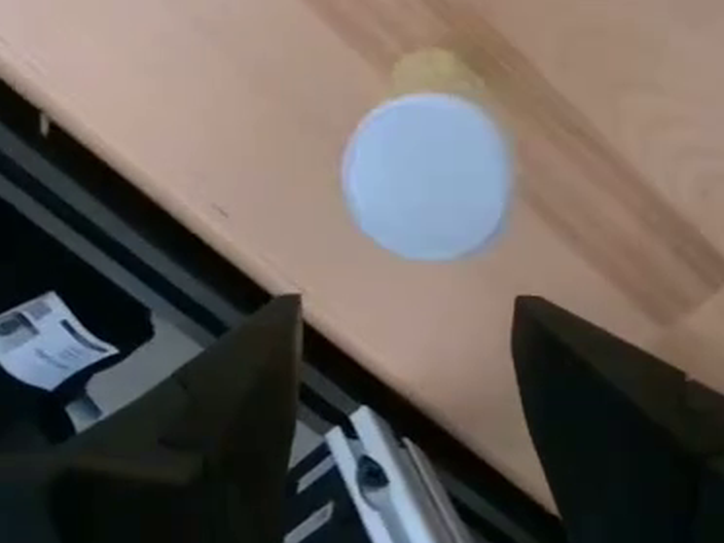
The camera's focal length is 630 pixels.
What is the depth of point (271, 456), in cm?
8.2
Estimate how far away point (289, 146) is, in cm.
16.7
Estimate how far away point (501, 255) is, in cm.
17.3
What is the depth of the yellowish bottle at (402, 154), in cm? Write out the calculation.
Real span ≈ 2.5 cm
Edges: (343, 154), (510, 154)
Apparent span = 510 - 343 = 167 px
Depth = focal length × real span / apparent span = 630 × 2.5 / 167 = 9.4 cm
